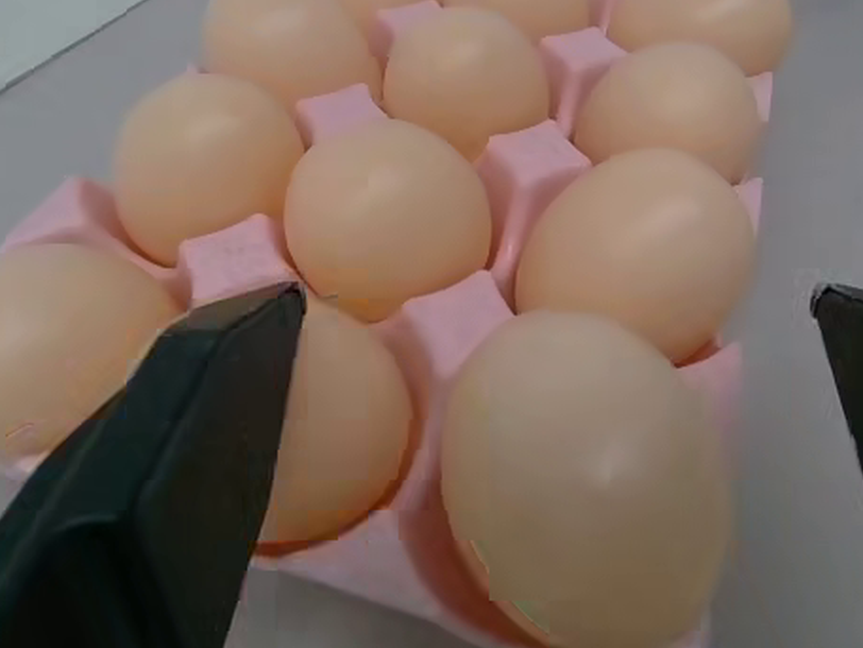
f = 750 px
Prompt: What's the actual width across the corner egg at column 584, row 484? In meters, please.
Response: I'd put it at 0.041m.

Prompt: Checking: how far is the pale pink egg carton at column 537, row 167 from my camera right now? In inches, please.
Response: That's 5.8in.

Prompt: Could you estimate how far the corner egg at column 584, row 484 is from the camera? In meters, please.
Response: Roughly 0.082m.

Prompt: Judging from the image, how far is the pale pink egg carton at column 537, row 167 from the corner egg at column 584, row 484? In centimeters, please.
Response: About 7.8cm, straight-line.

